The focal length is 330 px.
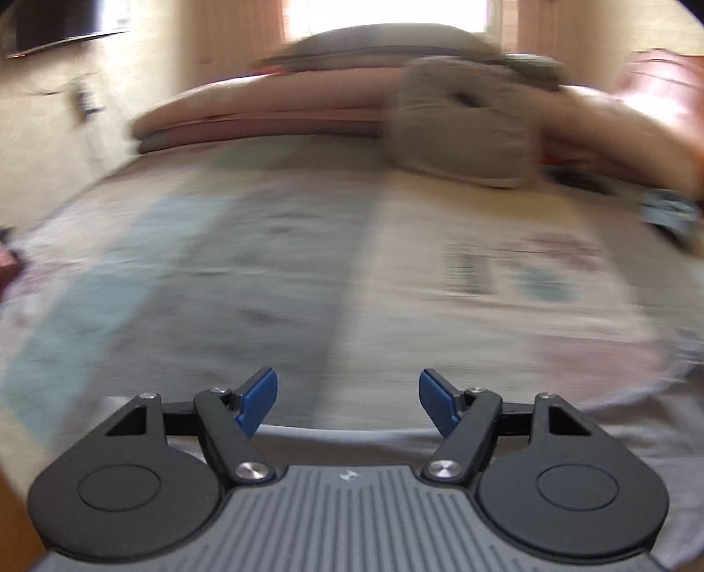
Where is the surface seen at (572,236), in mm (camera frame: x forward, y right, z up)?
(403, 334, 92)

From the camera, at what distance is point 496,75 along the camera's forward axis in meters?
0.539

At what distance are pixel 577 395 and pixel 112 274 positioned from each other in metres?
0.540

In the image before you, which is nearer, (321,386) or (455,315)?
(321,386)

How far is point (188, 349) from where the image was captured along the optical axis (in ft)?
0.871

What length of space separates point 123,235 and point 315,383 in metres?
0.432

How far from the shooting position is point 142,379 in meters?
0.239

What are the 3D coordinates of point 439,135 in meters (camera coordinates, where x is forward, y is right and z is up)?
(0.525, 0.163, 0.291)

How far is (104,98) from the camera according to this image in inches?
42.66

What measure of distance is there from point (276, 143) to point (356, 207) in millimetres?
428

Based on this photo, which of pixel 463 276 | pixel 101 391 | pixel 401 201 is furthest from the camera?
pixel 401 201

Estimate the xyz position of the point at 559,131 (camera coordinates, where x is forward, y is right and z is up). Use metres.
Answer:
(0.607, 0.515, 0.407)

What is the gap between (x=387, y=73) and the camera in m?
0.662

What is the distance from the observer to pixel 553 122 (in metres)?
0.595

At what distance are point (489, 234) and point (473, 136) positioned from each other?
23.9 centimetres

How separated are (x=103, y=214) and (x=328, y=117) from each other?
0.589m

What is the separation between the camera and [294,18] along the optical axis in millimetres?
1721

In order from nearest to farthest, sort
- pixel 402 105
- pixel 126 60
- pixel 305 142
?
pixel 402 105 → pixel 305 142 → pixel 126 60

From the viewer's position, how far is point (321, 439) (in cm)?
20.3

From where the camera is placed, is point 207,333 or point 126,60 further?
point 126,60

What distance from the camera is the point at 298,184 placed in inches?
20.77

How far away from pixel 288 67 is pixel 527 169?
2.279 feet

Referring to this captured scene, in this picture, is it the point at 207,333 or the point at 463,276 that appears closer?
the point at 207,333
